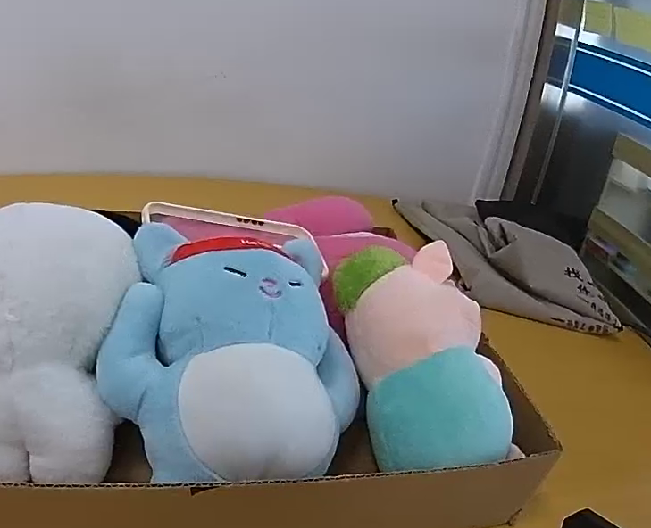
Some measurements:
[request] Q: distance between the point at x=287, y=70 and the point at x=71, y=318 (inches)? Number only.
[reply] 28.4
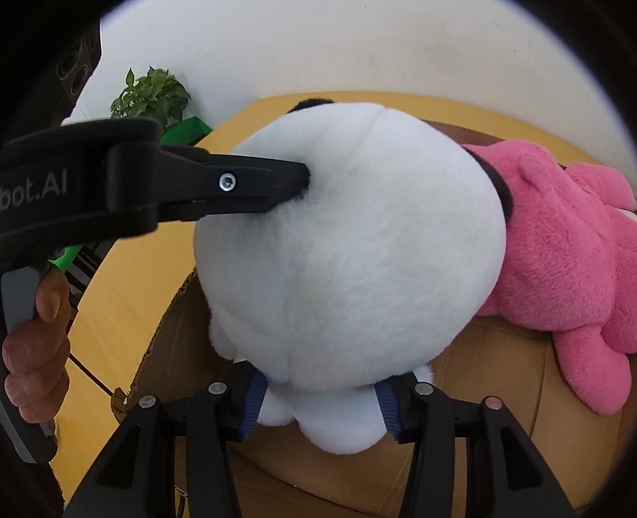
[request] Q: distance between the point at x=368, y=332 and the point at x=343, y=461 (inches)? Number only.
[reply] 5.3
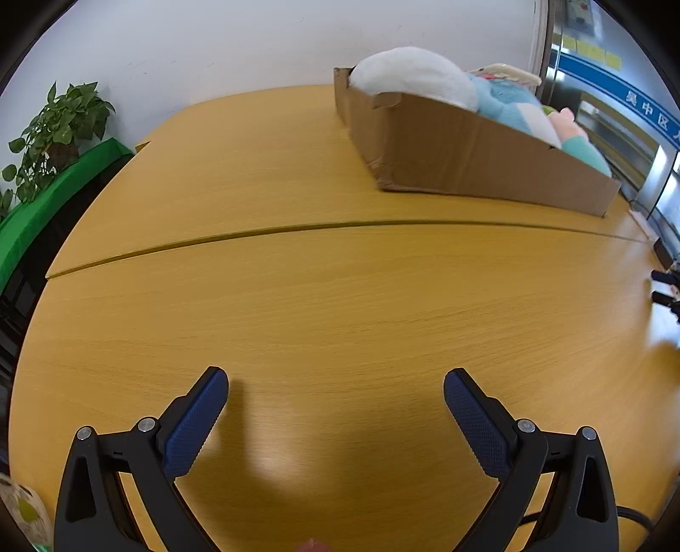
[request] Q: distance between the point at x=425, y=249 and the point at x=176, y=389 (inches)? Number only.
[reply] 6.8
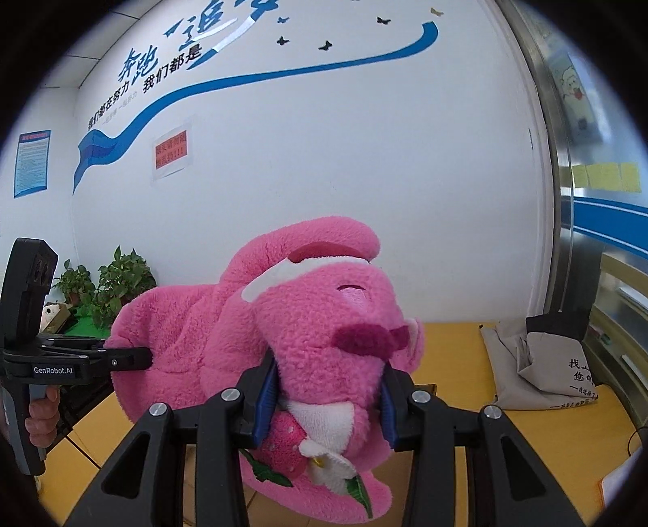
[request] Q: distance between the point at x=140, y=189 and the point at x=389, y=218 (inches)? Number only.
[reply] 45.3
